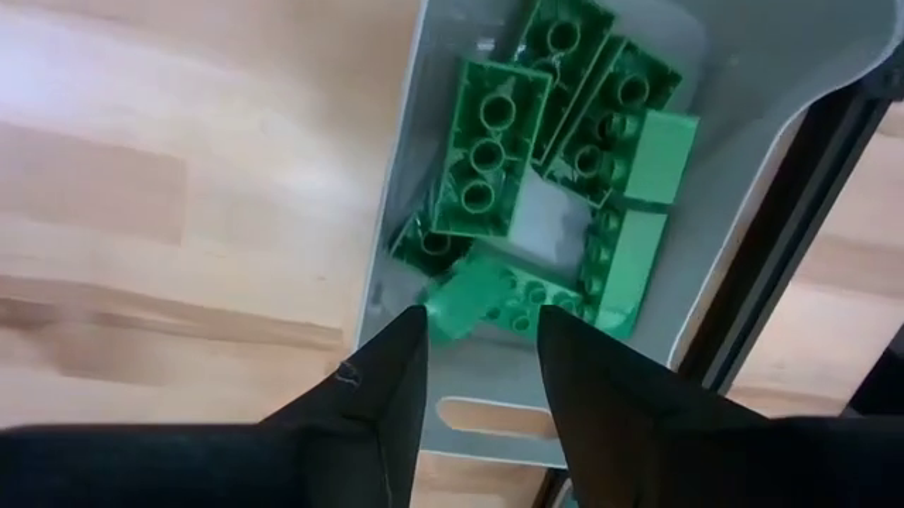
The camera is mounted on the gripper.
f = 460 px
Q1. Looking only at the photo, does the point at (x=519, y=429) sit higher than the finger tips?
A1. no

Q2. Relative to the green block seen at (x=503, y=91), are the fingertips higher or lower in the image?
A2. lower

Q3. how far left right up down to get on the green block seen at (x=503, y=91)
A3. right by 9 mm and up by 51 mm

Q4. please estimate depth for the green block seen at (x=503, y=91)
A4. 165 mm

